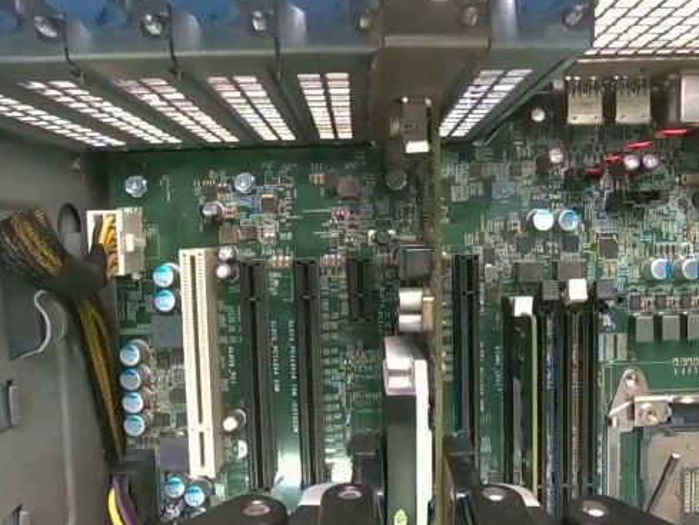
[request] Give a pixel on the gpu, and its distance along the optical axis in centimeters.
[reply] (406,424), 13.3 centimetres
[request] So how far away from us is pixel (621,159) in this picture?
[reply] about 20.7 centimetres
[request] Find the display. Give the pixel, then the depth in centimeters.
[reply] This image doesn't seem to have a display in it.
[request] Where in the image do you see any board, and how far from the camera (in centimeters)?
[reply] (276,209), 21.9 centimetres
